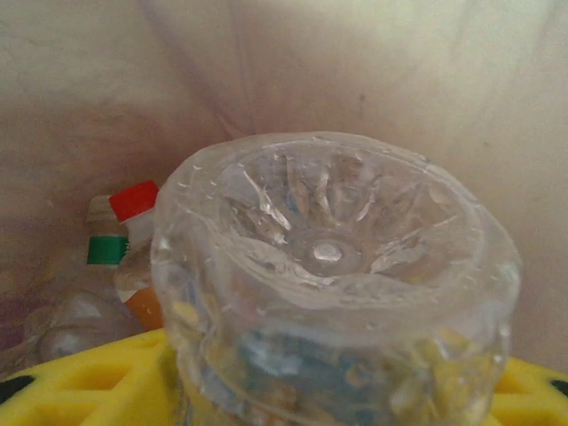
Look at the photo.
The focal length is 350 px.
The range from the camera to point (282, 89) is 5.8 in.
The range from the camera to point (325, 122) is 6.2 in.
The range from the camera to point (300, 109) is 6.2 in.
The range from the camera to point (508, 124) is 4.1 in.
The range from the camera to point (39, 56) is 4.6 in.
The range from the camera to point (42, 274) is 9.2 in.
